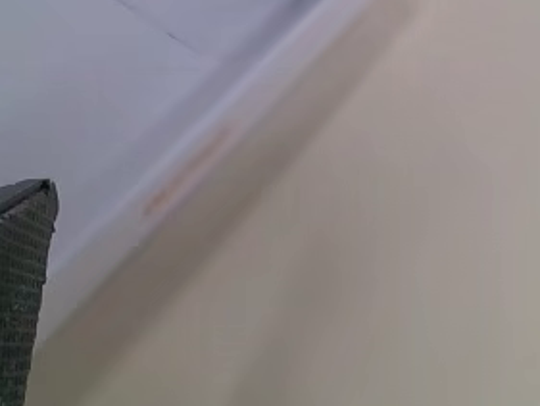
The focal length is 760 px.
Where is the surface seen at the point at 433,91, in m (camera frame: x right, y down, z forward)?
(0.046, -0.032, 0.215)

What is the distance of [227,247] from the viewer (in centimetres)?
17.7

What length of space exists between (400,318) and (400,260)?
0.015 metres

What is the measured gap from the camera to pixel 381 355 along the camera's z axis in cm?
16.9

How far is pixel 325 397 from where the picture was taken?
16.2 centimetres

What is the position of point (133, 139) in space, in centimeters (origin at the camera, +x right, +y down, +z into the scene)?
(-3.4, -1.6, 18.9)

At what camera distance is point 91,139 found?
0.612 feet

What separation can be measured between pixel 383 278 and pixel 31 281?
105 millimetres

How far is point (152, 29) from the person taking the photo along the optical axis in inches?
8.28

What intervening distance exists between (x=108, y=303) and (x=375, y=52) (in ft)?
0.353

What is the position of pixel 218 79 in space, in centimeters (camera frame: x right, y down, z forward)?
(-1.4, -3.4, 20.4)

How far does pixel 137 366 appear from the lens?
158 millimetres

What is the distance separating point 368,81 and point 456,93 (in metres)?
0.026

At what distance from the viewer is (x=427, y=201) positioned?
19.3 centimetres

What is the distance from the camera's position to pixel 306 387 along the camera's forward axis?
162mm

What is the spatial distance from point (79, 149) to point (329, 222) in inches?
2.50

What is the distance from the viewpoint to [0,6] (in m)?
0.206

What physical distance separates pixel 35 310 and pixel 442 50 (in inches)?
6.52
